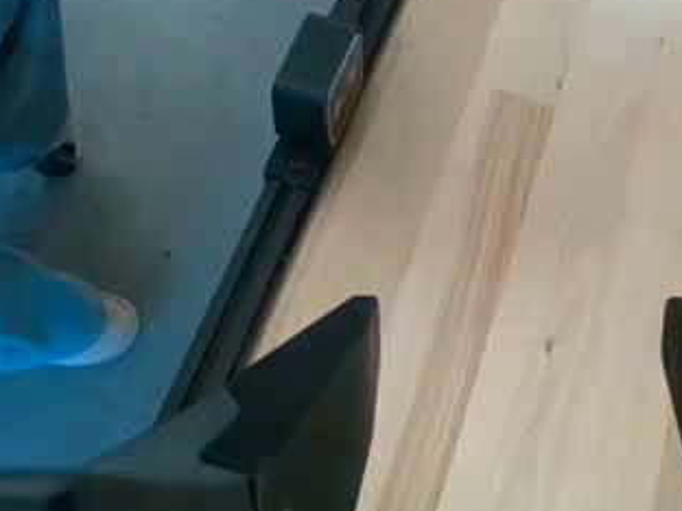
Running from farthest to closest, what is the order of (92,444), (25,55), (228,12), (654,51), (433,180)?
(228,12) → (92,444) → (25,55) → (654,51) → (433,180)

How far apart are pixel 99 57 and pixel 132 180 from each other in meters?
0.236

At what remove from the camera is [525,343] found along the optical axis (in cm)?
32.9

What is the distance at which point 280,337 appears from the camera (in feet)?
1.074

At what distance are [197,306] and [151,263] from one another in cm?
10.0

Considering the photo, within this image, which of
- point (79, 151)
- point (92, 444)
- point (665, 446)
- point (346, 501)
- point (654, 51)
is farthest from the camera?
point (79, 151)

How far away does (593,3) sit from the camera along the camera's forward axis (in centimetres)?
39.6

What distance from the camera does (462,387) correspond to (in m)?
0.321

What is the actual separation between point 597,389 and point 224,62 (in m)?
1.066

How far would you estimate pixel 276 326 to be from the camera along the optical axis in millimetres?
330

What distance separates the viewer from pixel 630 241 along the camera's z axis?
1.141 feet

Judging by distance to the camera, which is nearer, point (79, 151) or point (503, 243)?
point (503, 243)

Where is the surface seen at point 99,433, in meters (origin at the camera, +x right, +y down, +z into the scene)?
(-0.332, 0.248, 1.065)

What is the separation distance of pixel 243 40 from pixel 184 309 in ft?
1.594

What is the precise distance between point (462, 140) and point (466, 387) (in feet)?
0.415

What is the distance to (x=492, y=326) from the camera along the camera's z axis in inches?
13.04

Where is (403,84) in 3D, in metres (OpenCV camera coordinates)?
(0.033, -0.091, 0.373)

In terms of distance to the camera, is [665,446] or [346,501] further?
[665,446]

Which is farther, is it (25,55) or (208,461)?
(25,55)

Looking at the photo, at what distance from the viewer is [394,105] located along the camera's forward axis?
14.52 inches

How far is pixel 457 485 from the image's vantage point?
1.009 ft

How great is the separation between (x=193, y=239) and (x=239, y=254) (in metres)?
0.840

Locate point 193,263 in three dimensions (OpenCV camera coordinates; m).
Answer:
(-0.222, 0.011, 1.145)
